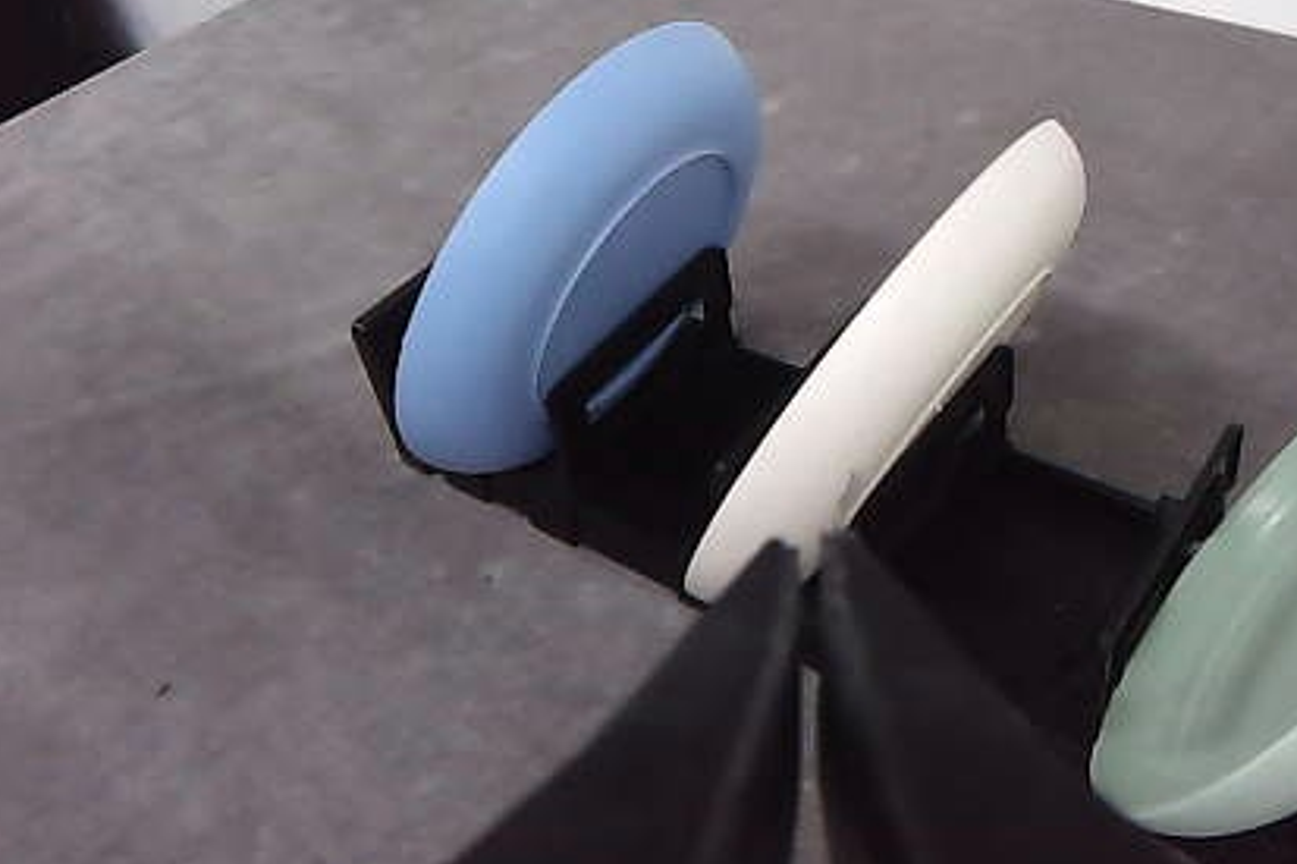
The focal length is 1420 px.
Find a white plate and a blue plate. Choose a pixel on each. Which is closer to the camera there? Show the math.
White plate: pixel (971, 278), depth ≈ 40.2 cm
Blue plate: pixel (629, 171), depth ≈ 49.1 cm
Comparison: 40.2 < 49.1
Closer: white plate
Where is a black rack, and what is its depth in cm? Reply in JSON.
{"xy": [1041, 563], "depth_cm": 52.6}
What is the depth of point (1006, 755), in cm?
8.6
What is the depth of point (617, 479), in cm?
57.1
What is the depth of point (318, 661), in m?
0.531
